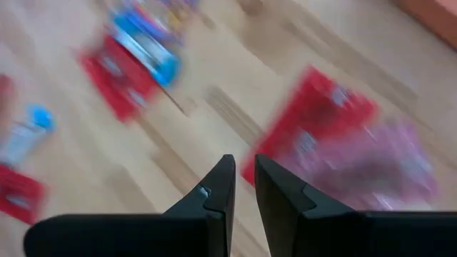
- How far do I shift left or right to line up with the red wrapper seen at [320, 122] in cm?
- Right by 6.5 centimeters
